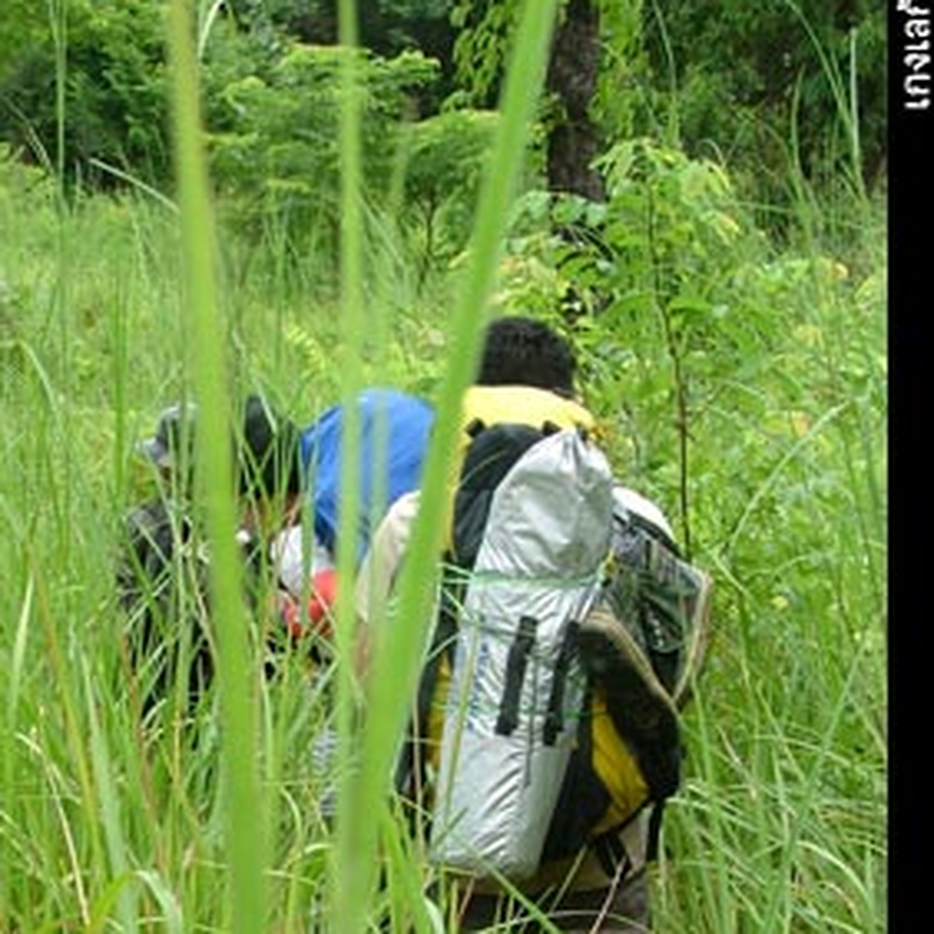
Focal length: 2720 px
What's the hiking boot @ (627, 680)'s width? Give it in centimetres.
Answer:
Best guess: 8.9 centimetres.
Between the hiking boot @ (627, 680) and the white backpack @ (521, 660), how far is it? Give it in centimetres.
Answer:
That's roughly 18.9 centimetres.
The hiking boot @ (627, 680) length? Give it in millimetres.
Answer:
264 millimetres end to end.
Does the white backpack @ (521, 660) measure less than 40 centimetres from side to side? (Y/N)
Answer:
Y
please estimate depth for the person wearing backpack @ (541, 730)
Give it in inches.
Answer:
182.1 inches, roughly.
